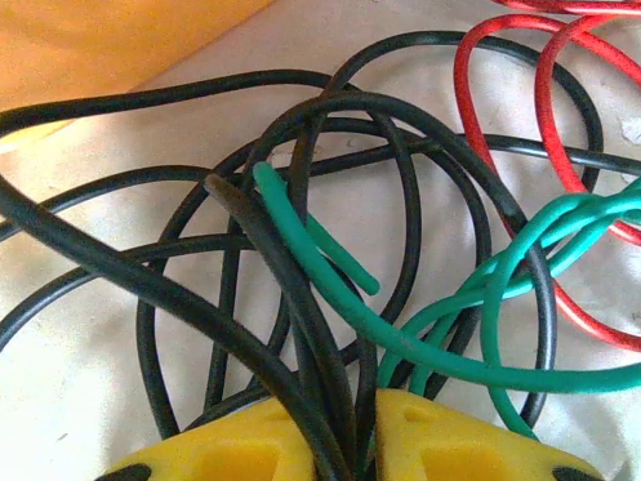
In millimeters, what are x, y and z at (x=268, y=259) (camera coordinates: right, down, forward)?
(-6, 2, 64)

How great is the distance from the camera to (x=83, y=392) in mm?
105

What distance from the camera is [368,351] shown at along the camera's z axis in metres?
0.091

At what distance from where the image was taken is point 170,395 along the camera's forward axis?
4.10 inches

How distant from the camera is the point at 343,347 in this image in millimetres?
103

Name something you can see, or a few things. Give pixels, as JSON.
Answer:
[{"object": "black cable", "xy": [244, 222]}]

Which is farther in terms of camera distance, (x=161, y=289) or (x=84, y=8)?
(x=84, y=8)

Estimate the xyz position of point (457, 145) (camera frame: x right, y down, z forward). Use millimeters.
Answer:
(26, -18, 94)

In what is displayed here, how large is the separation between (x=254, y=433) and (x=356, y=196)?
59mm

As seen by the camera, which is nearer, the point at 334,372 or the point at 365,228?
the point at 334,372

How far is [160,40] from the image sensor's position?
0.371 ft

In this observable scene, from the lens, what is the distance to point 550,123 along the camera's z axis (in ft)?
0.333

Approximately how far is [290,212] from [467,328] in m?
0.051

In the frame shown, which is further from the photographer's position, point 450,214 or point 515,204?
point 450,214

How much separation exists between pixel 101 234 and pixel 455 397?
0.273 ft

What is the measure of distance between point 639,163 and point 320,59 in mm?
75

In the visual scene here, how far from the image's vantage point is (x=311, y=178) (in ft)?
0.377

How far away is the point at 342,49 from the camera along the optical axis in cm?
12.3
